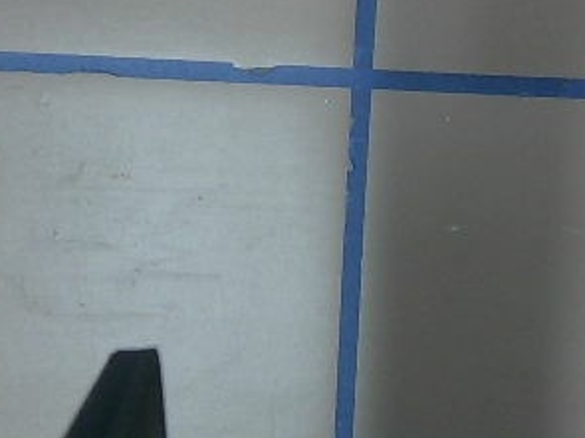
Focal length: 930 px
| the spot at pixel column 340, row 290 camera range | 478 mm |
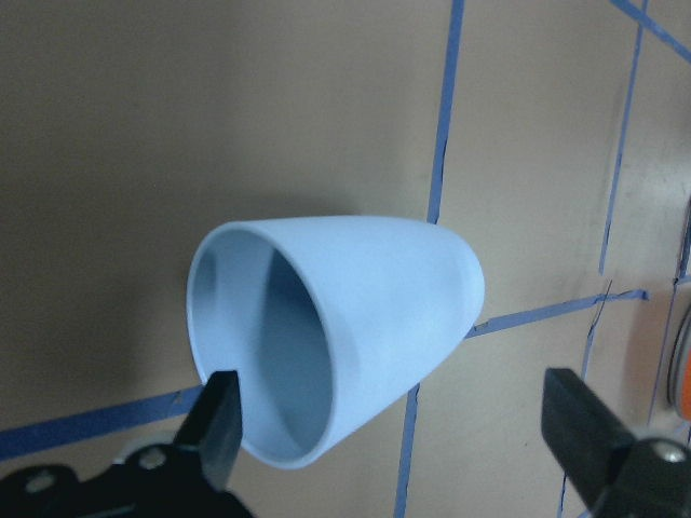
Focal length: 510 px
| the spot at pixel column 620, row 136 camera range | 424 mm |
